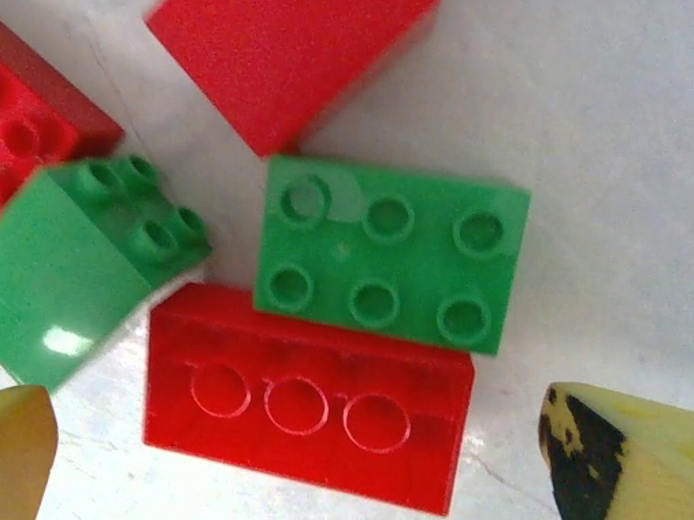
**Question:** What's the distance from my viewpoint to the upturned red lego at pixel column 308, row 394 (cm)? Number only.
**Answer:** 11

